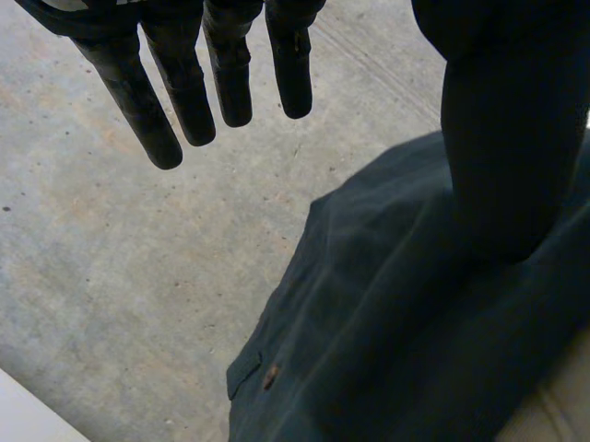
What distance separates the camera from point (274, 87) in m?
0.473

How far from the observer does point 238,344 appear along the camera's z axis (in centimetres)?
42.1

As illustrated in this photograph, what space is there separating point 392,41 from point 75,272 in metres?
0.509

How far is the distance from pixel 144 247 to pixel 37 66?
259 mm

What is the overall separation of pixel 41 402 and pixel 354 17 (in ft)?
2.002

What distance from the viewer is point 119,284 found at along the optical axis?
1.356 feet

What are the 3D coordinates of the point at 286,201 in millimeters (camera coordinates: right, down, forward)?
(-12, -29, 454)

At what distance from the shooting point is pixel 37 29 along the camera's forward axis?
17.44 inches

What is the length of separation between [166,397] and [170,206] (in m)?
0.218

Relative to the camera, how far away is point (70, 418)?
388 millimetres

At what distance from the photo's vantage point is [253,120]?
464 mm

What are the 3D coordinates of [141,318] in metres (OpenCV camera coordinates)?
(-0.176, 0.108, 0.411)

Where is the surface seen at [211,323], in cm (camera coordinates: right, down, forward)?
(-9.8, 11.6, 42.1)

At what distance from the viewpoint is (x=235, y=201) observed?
1.461 ft

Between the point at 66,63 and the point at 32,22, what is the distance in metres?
0.066

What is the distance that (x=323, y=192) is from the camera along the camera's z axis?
46.2 centimetres

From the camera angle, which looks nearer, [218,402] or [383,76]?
[218,402]

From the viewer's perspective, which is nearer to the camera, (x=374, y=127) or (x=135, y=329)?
(x=135, y=329)

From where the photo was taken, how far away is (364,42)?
50.3cm

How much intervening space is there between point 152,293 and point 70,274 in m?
0.093

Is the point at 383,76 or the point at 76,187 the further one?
the point at 383,76
